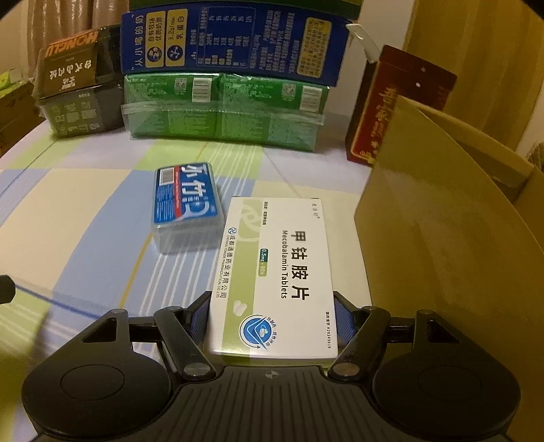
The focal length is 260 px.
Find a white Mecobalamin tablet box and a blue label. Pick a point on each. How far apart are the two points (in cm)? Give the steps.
White Mecobalamin tablet box: pixel (272, 303), depth ≈ 12.6 cm
Blue label: pixel (184, 189), depth ≈ 19.5 cm
Difference across the image ≈ 10.1 cm
Depth difference = 19.5 - 12.6 = 6.9 cm
Straight-line distance = sqrt(difference across the image^2 + depth difference^2) = sqrt(10.1^2 + 6.9^2) = 12.2 cm
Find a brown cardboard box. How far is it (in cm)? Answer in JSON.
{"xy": [450, 212], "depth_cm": 9.7}
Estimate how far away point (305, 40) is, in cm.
22.0
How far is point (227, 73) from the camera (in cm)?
25.5
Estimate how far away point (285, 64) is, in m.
0.244
